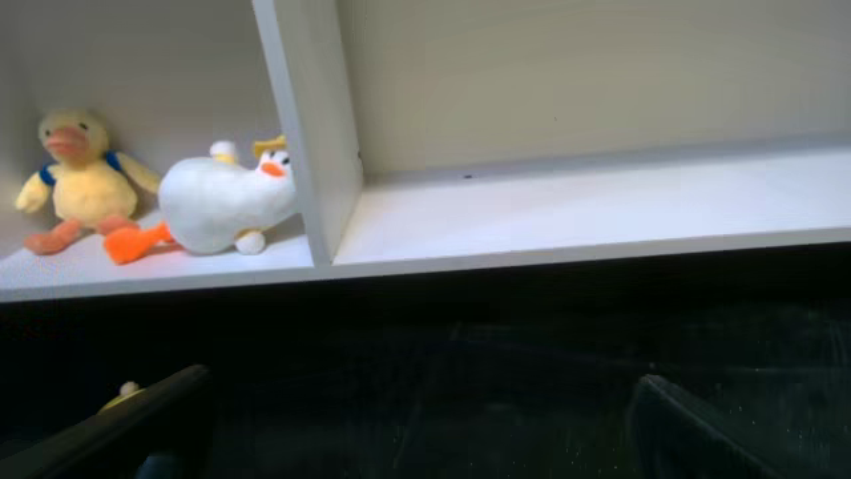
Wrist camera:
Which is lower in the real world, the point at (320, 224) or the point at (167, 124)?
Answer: The point at (320, 224).
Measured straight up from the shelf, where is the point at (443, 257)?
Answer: 0.0 cm.
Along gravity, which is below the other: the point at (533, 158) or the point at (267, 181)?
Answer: The point at (533, 158).
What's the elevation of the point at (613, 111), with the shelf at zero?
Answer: 4.4 cm.
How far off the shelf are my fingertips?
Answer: 8.4 cm.
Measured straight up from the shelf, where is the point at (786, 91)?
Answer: 4.8 cm.
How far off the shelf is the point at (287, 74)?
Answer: 13.0 cm.
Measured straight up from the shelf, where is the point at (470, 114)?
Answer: 5.5 cm.
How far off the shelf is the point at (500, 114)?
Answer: 5.2 cm.
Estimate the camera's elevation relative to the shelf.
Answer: 15.8 cm.
